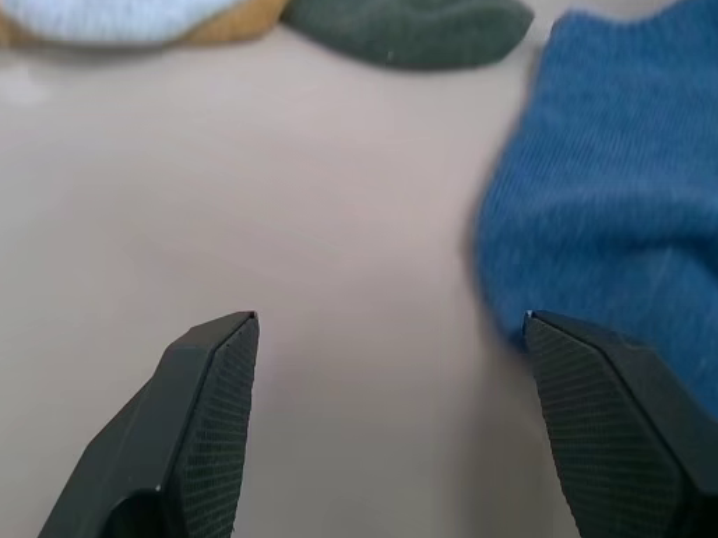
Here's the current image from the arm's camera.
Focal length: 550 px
Query: For my depth test, please say which of the spot at (387, 13) and the spot at (323, 390) is the farther object.
Result: spot at (387, 13)
Query: Which is the closer of the two, the spot at (310, 366) or the spot at (442, 189)?
Result: spot at (310, 366)
Query: hey which is further back, the spot at (689, 414) or the spot at (414, 57)
Result: spot at (414, 57)
